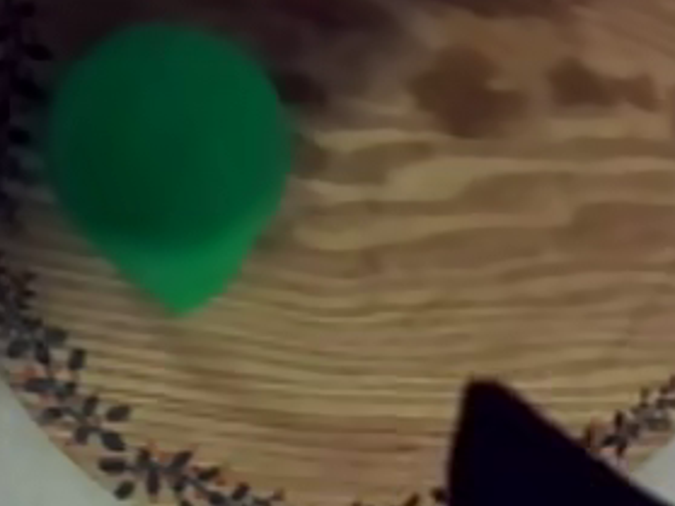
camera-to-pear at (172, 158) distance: 210 mm
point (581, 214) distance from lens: 309 mm
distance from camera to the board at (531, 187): 301 mm
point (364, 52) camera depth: 272 mm
